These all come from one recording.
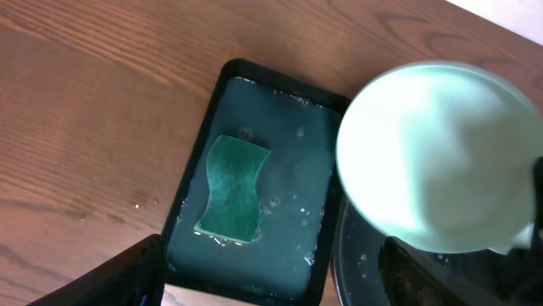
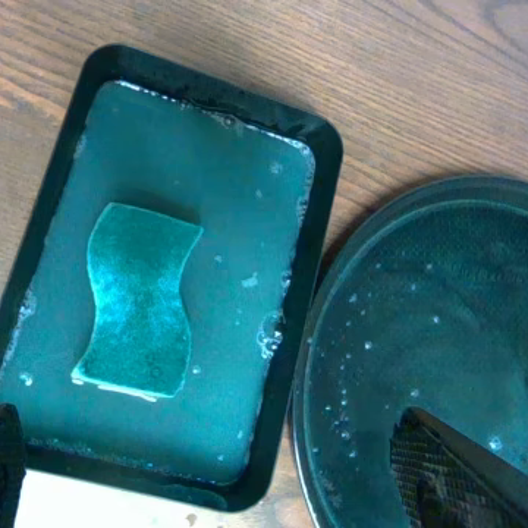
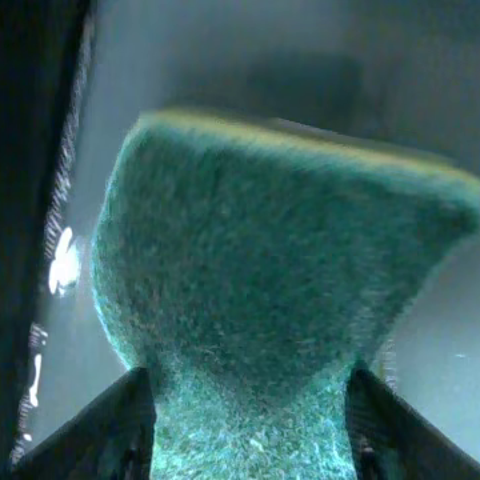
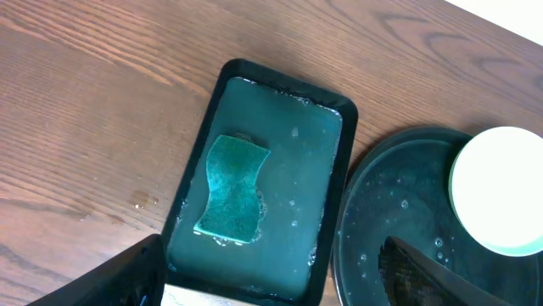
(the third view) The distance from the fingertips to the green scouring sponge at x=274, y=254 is 34 mm.
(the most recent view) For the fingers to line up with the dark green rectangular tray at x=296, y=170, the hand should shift 30 mm right.
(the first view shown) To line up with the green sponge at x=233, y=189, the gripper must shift left.
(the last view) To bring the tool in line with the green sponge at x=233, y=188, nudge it left.
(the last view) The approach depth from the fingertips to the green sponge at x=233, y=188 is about 197 mm.
